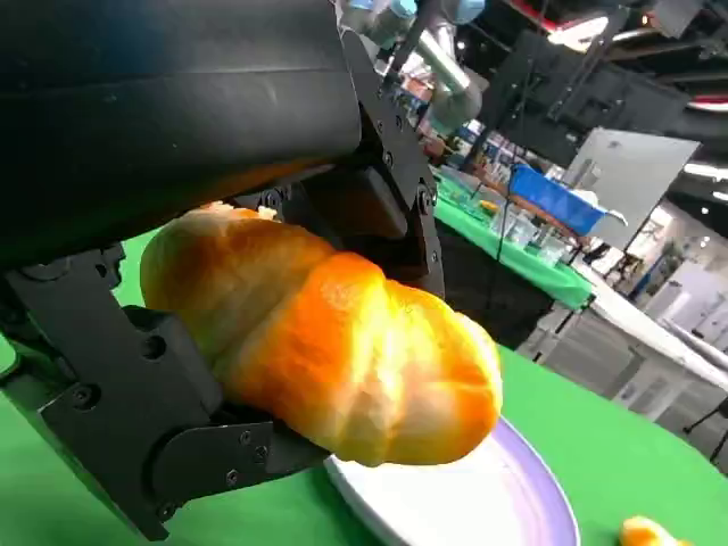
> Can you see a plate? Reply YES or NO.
YES
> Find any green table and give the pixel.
<593, 432>
